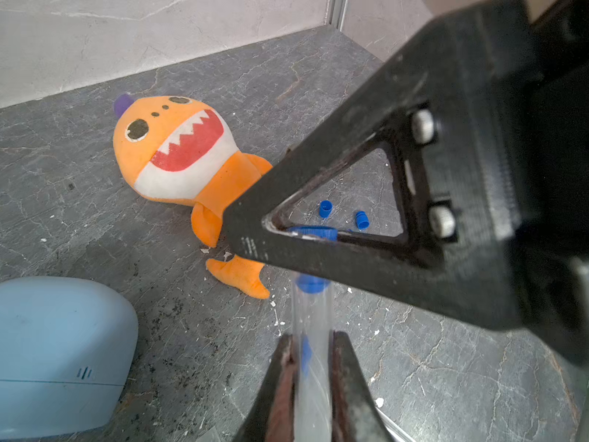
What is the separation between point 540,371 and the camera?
25.1 cm

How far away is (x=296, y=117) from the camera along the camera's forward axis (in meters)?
0.414

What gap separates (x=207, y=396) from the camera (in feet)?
0.740

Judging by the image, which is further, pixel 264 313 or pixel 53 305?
pixel 264 313

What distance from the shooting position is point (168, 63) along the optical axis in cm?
44.9

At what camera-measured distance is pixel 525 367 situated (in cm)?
25.2

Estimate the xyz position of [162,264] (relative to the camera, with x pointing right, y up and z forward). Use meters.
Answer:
(-0.139, -0.043, 0.277)

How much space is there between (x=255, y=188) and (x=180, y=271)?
0.233 meters

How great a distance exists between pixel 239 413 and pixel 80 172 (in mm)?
316

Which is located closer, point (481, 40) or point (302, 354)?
point (481, 40)

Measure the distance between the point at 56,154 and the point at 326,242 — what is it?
1.343 feet

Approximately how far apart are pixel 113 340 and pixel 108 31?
0.435 m

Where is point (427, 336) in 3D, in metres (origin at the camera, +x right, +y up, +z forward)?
(0.144, -0.117, 0.261)

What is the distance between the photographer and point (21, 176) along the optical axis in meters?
0.312

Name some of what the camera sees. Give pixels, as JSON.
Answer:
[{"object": "blue stopper", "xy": [312, 285]}, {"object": "clear test tube", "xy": [310, 317]}]

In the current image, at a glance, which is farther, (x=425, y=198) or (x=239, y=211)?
(x=239, y=211)

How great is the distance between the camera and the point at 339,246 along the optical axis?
0.068 metres

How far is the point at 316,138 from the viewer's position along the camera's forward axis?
0.065 m
